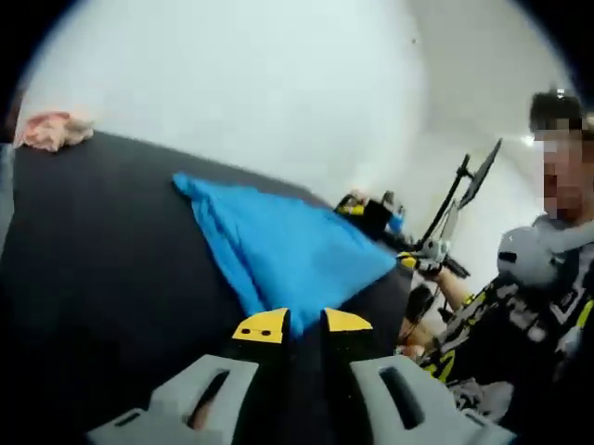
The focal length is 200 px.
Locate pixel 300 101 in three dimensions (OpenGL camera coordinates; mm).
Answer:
(-1, 501, -699)

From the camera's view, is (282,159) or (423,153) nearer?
(282,159)

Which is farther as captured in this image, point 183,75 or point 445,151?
point 445,151

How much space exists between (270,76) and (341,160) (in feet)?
2.41

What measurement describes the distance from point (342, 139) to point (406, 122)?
42.80 inches

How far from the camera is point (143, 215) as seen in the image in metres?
0.17

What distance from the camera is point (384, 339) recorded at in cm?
19.9

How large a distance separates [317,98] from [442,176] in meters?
2.16

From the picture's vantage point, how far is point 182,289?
0.432ft

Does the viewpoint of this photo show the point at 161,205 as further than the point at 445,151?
No

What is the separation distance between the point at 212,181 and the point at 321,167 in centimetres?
77.7

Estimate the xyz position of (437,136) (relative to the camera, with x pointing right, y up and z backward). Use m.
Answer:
(1.829, 1.151, -1.958)

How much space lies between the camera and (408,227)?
229.4 cm

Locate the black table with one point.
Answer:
[102,241]

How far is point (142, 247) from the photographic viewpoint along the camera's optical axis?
0.14 metres

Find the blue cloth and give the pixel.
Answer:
(288, 248)

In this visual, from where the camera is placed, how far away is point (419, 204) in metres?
2.21

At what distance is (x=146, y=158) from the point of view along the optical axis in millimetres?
307

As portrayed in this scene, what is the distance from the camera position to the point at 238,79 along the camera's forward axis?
0.48m
